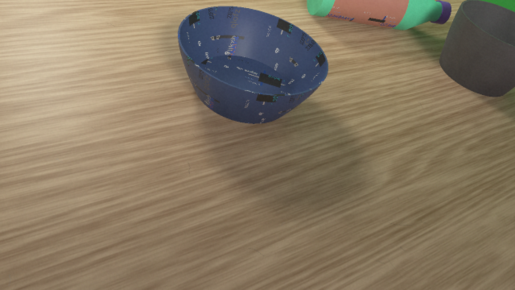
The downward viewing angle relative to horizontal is 42°.
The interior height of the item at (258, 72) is 43 millimeters.
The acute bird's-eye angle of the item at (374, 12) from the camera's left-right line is 8°.
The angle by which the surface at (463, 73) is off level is 77°.
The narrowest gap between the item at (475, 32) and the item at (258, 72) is 203 millimeters.
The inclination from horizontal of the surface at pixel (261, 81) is 0°.
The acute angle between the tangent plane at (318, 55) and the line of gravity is 16°.
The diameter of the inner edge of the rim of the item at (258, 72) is 131 millimeters.
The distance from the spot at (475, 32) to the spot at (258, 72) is 255 millimeters.
